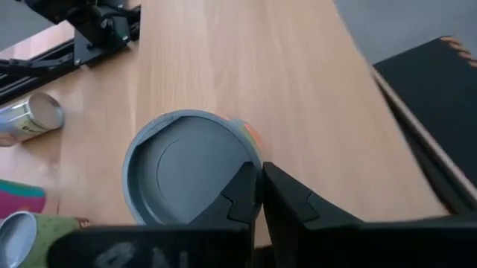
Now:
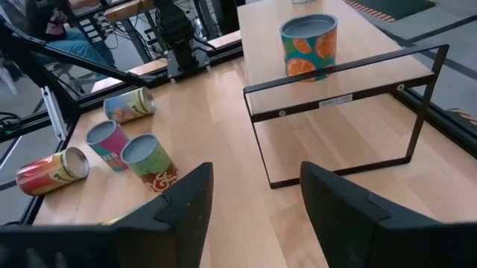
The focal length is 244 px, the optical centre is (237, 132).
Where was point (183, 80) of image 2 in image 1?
[100, 63]
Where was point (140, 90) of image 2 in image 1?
[26, 105]
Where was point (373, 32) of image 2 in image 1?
[357, 75]
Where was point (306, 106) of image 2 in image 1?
out of view
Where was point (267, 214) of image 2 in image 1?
out of view
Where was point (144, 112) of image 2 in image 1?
[45, 130]
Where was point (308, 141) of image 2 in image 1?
hidden
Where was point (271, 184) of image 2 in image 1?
out of view
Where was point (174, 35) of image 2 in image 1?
[59, 2]
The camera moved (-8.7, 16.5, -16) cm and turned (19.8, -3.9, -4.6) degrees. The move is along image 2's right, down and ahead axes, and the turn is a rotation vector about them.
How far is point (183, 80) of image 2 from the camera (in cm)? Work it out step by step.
Same point in image 1: (100, 63)
Lens distortion: small
Corrected for the turn = (100, 63) rotated by (-19.8, 3.9, 4.6) degrees = (128, 141)
Disparity in y = 141 - 80 = 61 px
Pixels from centre = 141 - 132 = 9 px
Depth = (focal length × move down - pixels from centre × move ahead) / disparity = (244 × 16.5 - 9 × (-16)) / 61 = (4026 - (-144)) / 61 = 4170 / 61 = 68.4 cm
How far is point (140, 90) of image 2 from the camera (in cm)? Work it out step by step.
Same point in image 1: (26, 105)
Lens distortion: small
Corrected for the turn = (26, 105) rotated by (-19.8, 3.9, 4.6) degrees = (51, 174)
Disparity in x = 51 - 140 = -89 px
Pixels from centre = 51 - 237 = -186 px
Depth = (focal length × move right - pixels from centre × move ahead) / disparity = (244 × (-8.7) - (-186) × (-16)) / (-89) = (-2122.8 - 2976) / (-89) = -5098.8 / (-89) = 57.3 cm
